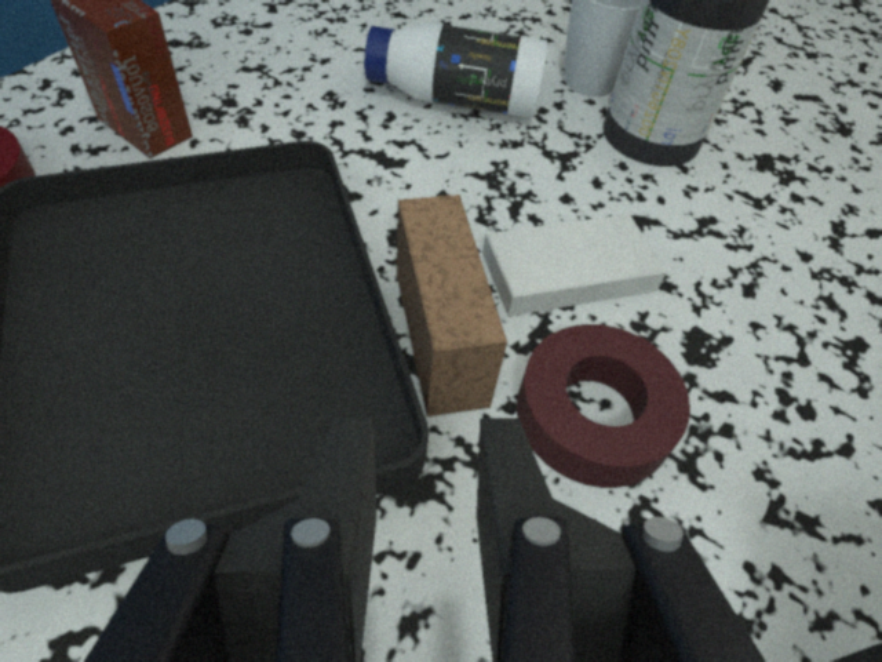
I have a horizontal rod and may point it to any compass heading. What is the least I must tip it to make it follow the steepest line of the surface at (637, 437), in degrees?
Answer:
0
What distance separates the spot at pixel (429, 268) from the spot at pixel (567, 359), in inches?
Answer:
2.6
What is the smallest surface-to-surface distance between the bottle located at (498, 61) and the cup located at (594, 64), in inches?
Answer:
0.7
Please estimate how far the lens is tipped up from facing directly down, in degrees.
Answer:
38
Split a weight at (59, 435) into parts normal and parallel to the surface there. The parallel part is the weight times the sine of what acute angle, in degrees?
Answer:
0
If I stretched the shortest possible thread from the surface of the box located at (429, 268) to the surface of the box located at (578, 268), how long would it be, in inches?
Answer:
0.7
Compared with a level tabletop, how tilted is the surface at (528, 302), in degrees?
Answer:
90
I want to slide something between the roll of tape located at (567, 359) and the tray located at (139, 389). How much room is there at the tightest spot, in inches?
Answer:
1.5
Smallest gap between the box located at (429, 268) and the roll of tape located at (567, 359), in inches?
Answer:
0.4
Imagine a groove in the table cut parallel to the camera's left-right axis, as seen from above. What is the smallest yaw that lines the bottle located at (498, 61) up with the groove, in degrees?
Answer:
10
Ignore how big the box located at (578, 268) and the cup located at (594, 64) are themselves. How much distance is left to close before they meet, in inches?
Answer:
4.6
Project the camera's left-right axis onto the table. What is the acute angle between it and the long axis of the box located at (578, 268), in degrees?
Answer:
15
